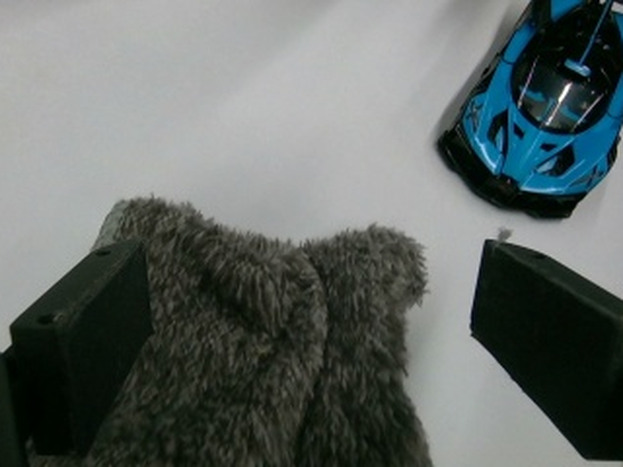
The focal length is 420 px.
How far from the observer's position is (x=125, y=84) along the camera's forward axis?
0.197 meters

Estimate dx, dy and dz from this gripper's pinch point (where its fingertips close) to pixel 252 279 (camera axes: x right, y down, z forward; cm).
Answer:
(-1.8, 0.6, 1.2)

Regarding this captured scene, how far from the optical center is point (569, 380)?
7.7 cm

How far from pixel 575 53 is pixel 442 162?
0.083 m

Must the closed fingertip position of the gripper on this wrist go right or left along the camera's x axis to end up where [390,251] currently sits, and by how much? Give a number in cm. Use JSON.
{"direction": "right", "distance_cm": 2.4}

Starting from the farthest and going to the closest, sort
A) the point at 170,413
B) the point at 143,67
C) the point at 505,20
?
1. the point at 505,20
2. the point at 143,67
3. the point at 170,413

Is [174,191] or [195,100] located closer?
[174,191]

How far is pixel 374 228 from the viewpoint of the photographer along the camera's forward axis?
0.452 feet

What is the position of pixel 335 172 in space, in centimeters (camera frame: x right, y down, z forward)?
(1.1, -2.8, 19.5)

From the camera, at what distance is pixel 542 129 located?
0.645 ft

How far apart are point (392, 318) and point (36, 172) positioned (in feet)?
0.507

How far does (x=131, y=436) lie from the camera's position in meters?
0.102

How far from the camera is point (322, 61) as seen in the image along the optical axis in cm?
22.6

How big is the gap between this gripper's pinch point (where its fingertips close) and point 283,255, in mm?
27

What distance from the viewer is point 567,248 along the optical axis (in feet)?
0.652

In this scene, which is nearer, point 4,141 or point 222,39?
point 4,141

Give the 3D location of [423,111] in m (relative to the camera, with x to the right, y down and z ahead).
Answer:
(0.057, -0.062, 0.221)

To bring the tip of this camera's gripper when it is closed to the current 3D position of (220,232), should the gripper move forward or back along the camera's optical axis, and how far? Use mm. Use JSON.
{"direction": "forward", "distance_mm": 19}

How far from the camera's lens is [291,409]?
0.359 feet

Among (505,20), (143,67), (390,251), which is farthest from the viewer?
(505,20)

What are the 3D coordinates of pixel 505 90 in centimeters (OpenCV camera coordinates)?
(8.9, -6.6, 20.4)

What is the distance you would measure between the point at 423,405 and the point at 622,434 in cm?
9.0

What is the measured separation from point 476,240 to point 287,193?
8.5 centimetres

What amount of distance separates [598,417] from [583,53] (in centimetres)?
19.8

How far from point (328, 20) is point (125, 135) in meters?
0.134

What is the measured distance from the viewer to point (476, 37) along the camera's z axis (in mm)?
256

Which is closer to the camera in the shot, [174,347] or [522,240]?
[174,347]
